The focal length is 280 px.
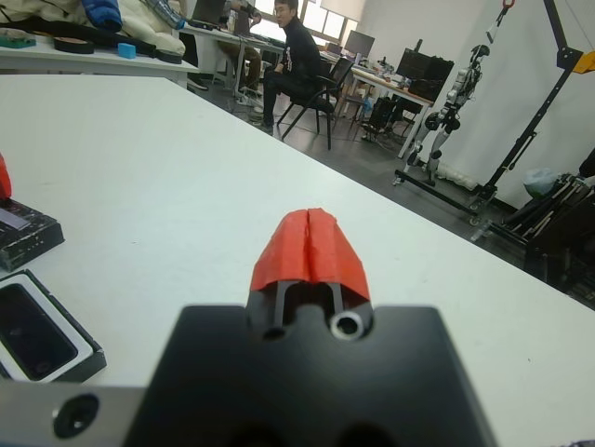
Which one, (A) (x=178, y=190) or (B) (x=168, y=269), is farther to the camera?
(A) (x=178, y=190)

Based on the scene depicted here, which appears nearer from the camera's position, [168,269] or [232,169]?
[168,269]

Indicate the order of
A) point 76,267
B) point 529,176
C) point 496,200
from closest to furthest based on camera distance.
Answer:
point 76,267
point 529,176
point 496,200

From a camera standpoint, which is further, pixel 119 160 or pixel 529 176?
pixel 529 176

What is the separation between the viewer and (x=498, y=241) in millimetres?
2595

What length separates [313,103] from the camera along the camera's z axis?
3127 mm

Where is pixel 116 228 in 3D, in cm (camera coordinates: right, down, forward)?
(-21.6, -1.4, 31.6)

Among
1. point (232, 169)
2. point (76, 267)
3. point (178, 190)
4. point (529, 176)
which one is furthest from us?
point (529, 176)

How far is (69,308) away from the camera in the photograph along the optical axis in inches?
9.02

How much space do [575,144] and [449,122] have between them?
1.28 metres

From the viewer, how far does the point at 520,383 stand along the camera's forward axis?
0.30 meters

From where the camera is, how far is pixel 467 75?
9.226ft

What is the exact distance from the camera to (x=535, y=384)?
12.13 inches

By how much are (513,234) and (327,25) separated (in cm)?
399.3

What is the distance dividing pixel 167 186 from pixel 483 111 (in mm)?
3933

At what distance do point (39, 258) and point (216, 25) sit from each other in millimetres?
3817

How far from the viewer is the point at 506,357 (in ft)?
1.08

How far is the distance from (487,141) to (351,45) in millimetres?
2619

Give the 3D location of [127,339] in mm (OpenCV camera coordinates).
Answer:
(-145, 80, 224)

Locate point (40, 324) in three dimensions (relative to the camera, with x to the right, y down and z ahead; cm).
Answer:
(-18.8, 5.9, 19.2)

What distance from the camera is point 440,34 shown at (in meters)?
3.82

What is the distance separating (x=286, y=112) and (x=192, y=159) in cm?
310.4

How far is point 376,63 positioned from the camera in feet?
14.57
